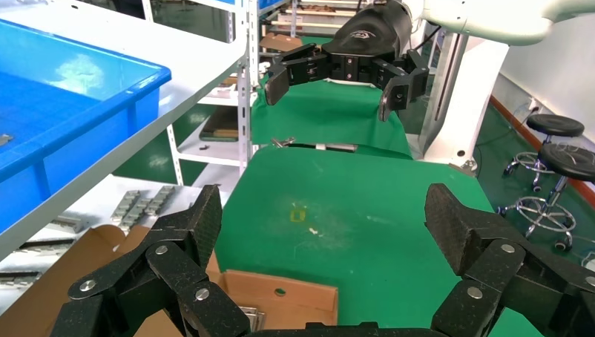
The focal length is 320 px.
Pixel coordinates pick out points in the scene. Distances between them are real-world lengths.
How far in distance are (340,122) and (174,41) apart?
857 millimetres

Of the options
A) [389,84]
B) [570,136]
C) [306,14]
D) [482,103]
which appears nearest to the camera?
[389,84]

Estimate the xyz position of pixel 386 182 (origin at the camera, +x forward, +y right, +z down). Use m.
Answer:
(0.808, 0.222, 0.035)

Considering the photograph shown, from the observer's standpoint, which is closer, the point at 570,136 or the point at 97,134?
the point at 97,134

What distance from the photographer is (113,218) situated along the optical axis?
799 mm

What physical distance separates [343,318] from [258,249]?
200mm

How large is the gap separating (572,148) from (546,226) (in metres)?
0.448

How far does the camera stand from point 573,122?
6.966ft

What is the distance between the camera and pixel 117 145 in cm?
37.0

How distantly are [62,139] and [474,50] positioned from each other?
1853 mm

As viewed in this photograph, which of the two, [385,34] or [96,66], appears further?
[96,66]

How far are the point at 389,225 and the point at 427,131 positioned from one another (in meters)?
1.504

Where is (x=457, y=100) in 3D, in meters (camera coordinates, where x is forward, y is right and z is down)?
(1.773, 0.883, -0.375)

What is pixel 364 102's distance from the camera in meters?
1.363

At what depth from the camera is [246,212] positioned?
2.265ft

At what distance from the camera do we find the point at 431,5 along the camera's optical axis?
20.96 inches

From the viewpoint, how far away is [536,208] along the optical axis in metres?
2.008

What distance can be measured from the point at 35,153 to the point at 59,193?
0.058 meters

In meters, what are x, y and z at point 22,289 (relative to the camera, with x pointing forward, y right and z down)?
(0.578, -0.495, 0.217)

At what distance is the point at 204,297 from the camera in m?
0.086

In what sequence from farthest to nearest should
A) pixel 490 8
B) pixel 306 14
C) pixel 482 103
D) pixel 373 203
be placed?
pixel 306 14, pixel 482 103, pixel 373 203, pixel 490 8

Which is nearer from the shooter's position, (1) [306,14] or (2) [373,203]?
(2) [373,203]

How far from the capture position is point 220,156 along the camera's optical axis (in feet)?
5.650
